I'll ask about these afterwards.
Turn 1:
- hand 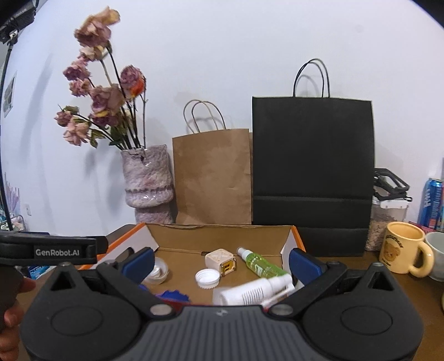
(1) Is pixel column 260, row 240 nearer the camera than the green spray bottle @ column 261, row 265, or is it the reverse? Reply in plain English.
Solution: The green spray bottle @ column 261, row 265, I think.
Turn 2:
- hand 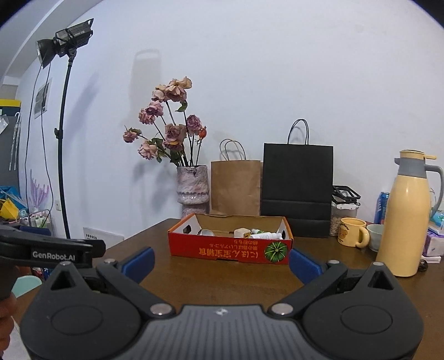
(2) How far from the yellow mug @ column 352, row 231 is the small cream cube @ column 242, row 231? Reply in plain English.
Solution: Roughly 14.5 in.
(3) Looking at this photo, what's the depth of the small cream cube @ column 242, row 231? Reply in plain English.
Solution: 26.1 in.
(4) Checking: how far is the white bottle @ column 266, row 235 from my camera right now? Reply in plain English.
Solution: Roughly 20.6 in.
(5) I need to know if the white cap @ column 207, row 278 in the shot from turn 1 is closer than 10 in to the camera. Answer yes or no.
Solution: no
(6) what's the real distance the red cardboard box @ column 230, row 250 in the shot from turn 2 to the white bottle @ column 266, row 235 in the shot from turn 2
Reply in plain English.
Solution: Best guess: 4.0 in.
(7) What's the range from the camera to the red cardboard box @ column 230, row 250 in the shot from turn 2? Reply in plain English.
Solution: Somewhere near 20.3 in.
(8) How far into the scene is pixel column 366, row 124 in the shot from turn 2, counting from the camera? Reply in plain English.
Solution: 25.8 in from the camera.
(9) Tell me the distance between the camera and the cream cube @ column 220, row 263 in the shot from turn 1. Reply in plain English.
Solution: Close to 13.7 in.
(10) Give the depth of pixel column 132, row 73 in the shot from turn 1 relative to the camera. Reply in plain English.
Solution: Estimated at 13.0 in.
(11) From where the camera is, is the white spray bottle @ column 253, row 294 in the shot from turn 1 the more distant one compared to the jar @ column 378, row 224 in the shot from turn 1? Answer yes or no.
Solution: no
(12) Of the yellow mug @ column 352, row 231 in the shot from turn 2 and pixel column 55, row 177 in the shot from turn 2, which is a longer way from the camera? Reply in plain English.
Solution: The more distant is pixel column 55, row 177 in the shot from turn 2.
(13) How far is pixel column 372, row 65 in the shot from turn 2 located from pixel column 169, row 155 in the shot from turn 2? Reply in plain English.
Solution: Just about 39.1 in.
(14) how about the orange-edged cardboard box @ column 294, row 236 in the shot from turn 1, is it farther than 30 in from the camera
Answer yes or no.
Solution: no
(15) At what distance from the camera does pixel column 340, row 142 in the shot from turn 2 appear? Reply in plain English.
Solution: Roughly 27.7 in.
